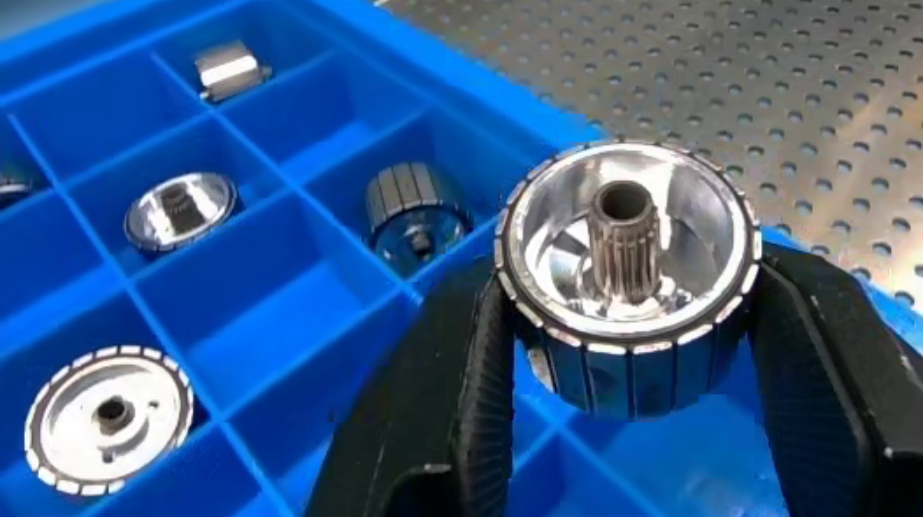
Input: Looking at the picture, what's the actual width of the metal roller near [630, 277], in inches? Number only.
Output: 1.2
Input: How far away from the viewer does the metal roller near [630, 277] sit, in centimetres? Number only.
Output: 8.8
